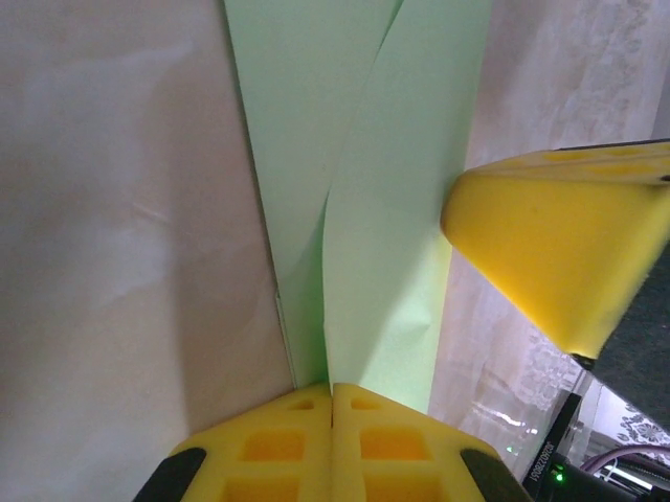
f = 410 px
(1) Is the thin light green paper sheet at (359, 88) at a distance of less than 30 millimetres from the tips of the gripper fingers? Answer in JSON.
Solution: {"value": false}
